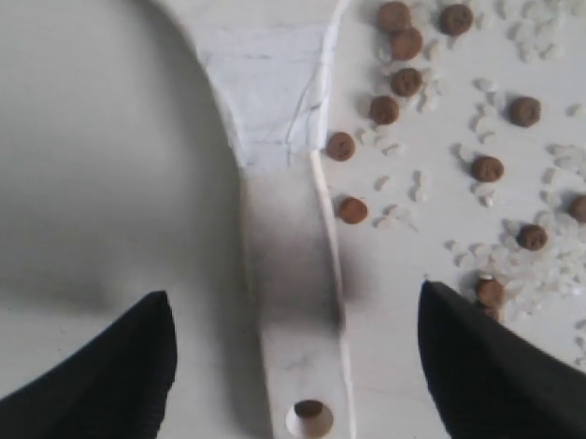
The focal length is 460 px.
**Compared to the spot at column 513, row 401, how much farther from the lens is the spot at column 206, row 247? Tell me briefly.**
Something like 5.6 centimetres.

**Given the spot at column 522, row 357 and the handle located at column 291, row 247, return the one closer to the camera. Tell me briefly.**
That's the spot at column 522, row 357.

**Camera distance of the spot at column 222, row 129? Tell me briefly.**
12.1 centimetres, roughly.

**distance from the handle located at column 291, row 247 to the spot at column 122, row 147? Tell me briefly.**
Just about 5.2 centimetres.

